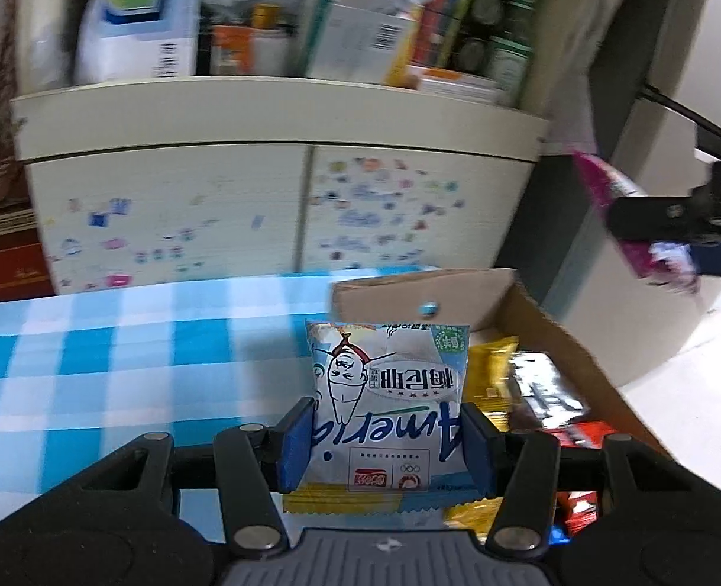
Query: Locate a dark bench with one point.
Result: Can't see any dark bench.
Query: Locate the checked tablecloth and estimate the distance from the camera (inches).
Result: column 106, row 369, 12.6 inches
Query: Is point column 85, row 214 in excess of 6 inches from the lens? Write 1 for yes and 0 for no.
Result: 1
Query: Give a pixel on a cardboard box, and its distance along the optical axis in inches.
Result: column 556, row 334, 14.3 inches
Query: Point to a blue snack packet, then give the depth in inches.
Result: column 387, row 402, 5.4 inches
